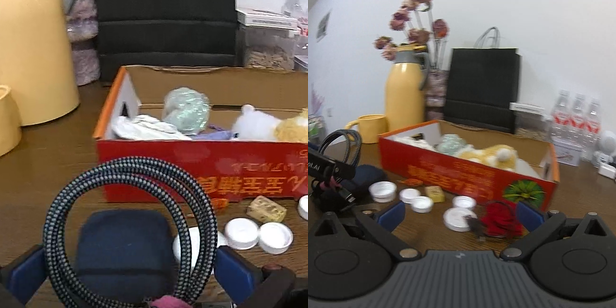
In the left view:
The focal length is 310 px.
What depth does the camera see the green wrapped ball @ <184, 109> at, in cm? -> 38.2 centimeters
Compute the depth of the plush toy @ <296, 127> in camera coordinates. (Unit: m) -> 0.276 meters
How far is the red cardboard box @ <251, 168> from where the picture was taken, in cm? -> 26.4 centimeters
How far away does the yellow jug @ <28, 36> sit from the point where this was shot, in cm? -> 38.7 centimeters
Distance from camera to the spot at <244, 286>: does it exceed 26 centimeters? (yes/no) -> no
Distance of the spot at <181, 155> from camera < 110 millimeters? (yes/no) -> no
